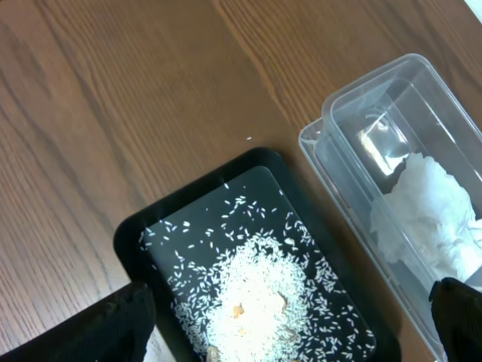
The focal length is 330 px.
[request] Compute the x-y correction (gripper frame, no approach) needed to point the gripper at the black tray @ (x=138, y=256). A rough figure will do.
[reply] Left by 16 cm, down by 15 cm.
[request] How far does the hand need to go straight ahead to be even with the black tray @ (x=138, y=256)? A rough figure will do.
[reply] 20 cm.
